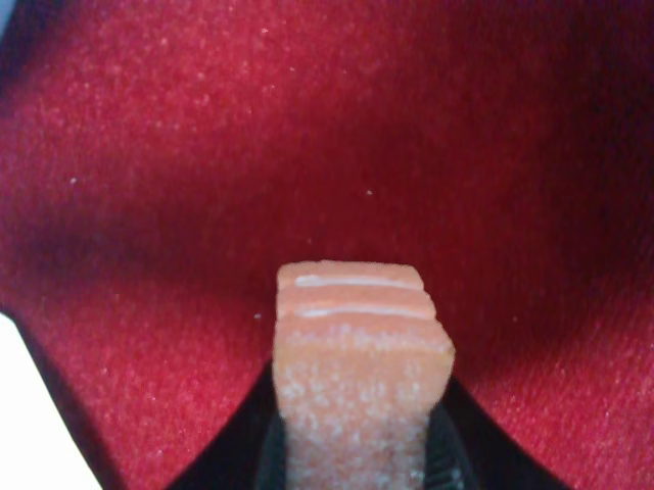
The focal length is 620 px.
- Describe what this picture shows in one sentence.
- An orange-pink ridged gripper tip with black parts beside it is held over red fuzzy fabric, with a bright white object partly in view at the lower left.
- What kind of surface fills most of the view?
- It is a red, fuzzy fabric with small pale specks on it.
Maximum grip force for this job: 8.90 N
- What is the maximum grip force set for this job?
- 8.90 N
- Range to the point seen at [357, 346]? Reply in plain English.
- Looks like 90 mm.
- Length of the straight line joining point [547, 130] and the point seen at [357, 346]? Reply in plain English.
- Somewhere around 59 mm.
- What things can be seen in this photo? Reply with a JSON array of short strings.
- ["red fuzzy fabric", "orange-pink ridged gripper tip", "black gripper parts", "bright white object at the left edge", "dark blue area in the top left corner"]
